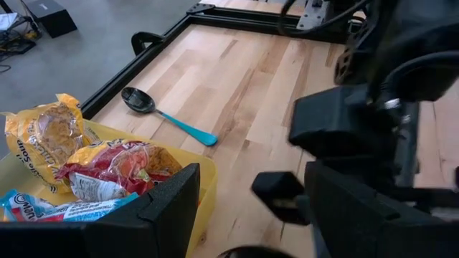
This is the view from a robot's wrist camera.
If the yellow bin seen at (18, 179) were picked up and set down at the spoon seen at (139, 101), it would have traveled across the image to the right.
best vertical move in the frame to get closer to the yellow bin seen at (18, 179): down
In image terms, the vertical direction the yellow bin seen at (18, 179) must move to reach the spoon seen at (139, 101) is up.
